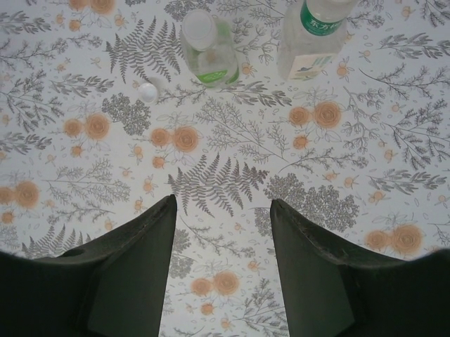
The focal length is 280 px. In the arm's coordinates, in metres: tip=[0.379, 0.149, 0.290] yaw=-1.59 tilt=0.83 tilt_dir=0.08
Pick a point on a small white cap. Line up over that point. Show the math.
Small white cap: at (148, 92)
Spot straight below the gripper: (245, 171)
Offset right in the picture ≈ -0.150 m
Offset up in the picture ≈ 0.122 m
Picture right, in the arm's axes = (cos(yaw), sin(yaw)) = (cos(-1.59), sin(-1.59)) = (-0.019, -1.000)
Picture up, in the arm's axes = (-sin(yaw), cos(yaw)) = (1.000, -0.019)
Move = offset right · picture right + offset up · picture up = -0.150 · (-0.019, -1.000) + 0.122 · (1.000, -0.019) = (0.125, 0.148) m
Goal = tip + move = (0.379, 0.149) + (0.125, 0.148) = (0.504, 0.297) m
Distance to move = √(0.125² + 0.148²) = 0.194 m
Lined up to begin with (within 0.02 m)? 0.194 ≥ 0.02, so no
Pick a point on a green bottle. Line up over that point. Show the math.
Green bottle: at (209, 49)
Spot straight below the gripper: (245, 171)
Offset right in the picture ≈ -0.033 m
Offset up in the picture ≈ 0.135 m
Picture right, in the arm's axes = (cos(yaw), sin(yaw)) = (cos(-1.59), sin(-1.59)) = (-0.019, -1.000)
Picture up, in the arm's axes = (-sin(yaw), cos(yaw)) = (1.000, -0.019)
Move = offset right · picture right + offset up · picture up = -0.033 · (-0.019, -1.000) + 0.135 · (1.000, -0.019) = (0.136, 0.030) m
Goal = tip + move = (0.379, 0.149) + (0.136, 0.030) = (0.515, 0.179) m
Distance to move = √(0.136² + 0.030²) = 0.139 m
Lined up to begin with (within 0.02 m)? 0.139 ≥ 0.02, so no
